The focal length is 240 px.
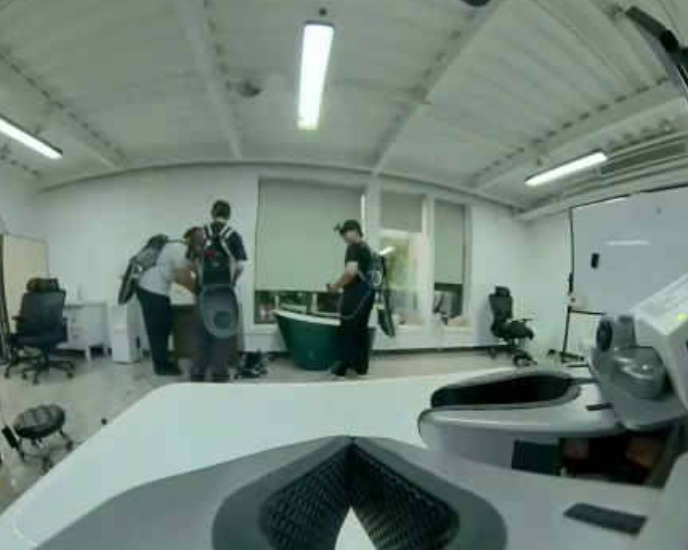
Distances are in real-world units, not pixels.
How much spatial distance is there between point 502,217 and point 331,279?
336.7 cm

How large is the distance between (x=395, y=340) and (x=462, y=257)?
187.0 cm

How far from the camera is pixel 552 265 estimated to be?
141.31 inches

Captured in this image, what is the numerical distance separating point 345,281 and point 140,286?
204.8cm

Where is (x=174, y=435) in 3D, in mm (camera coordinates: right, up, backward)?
(-383, -338, -396)

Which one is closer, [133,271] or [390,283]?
[133,271]

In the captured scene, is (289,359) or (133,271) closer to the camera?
(133,271)

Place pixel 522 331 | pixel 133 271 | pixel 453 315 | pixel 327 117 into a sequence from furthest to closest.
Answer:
1. pixel 453 315
2. pixel 522 331
3. pixel 327 117
4. pixel 133 271

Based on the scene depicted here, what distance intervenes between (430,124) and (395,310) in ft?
8.412

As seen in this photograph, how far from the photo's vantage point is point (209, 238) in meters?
1.923

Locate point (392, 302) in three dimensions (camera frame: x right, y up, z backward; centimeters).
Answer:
(74.2, -41.0, -366.9)

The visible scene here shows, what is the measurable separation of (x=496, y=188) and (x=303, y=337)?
3.956 metres

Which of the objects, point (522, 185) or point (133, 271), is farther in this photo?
point (522, 185)

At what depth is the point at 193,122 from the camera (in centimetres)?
243.7

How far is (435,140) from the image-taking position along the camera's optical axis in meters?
2.882

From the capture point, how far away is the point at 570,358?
284.7cm

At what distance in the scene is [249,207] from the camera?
3289 millimetres

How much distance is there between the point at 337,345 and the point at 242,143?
9.442ft

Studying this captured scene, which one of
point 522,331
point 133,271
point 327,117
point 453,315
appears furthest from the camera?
point 453,315

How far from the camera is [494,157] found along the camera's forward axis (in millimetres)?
3022

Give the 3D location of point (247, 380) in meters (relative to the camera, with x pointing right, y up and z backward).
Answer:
(-0.971, -1.028, -2.161)

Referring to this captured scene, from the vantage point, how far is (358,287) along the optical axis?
228.9cm

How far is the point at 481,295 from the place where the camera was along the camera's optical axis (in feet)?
12.536
